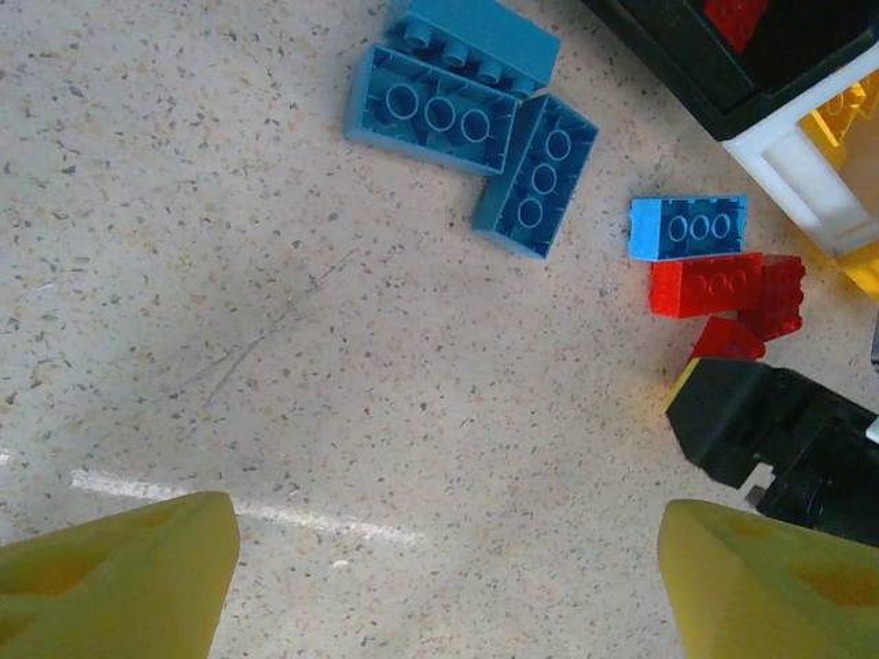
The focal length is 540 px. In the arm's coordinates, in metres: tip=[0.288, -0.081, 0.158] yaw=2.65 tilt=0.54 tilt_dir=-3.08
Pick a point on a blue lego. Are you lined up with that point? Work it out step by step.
Blue lego: at (523, 205)
Going straight down, the gripper lands at: (287, 349)
Offset right in the image ~ 0.103 m
Offset up in the image ~ 0.059 m
Image right, in the arm's axes = (cos(yaw), sin(yaw)) = (cos(2.65), sin(2.65)) = (-0.882, 0.472)
Image up, in the arm's axes = (-sin(yaw), cos(yaw)) = (-0.472, -0.882)
Move = offset right * image right + offset up * image up = 0.103 * (-0.882, 0.472) + 0.059 * (-0.472, -0.882) = (-0.119, -0.003) m
Goal = tip + move = (0.288, -0.081) + (-0.119, -0.003) = (0.169, -0.084) m
Distance to move = sqrt((-0.119)**2 + (-0.003)**2) = 0.119 m
Lined up (within 0.02 m)? 0.119 >= 0.02, so no
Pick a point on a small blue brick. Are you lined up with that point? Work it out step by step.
Small blue brick: at (684, 227)
Going straight down, the gripper lands at: (287, 349)
Offset right in the image ~ 0.196 m
Offset up in the image ~ 0.048 m
Image right, in the arm's axes = (cos(yaw), sin(yaw)) = (cos(2.65), sin(2.65)) = (-0.882, 0.472)
Image up, in the arm's axes = (-sin(yaw), cos(yaw)) = (-0.472, -0.882)
Move = offset right * image right + offset up * image up = 0.196 * (-0.882, 0.472) + 0.048 * (-0.472, -0.882) = (-0.196, 0.050) m
Goal = tip + move = (0.288, -0.081) + (-0.196, 0.050) = (0.092, -0.031) m
Distance to move = sqrt((-0.196)**2 + 0.050**2) = 0.202 m
Lined up (within 0.02 m)? 0.202 >= 0.02, so no
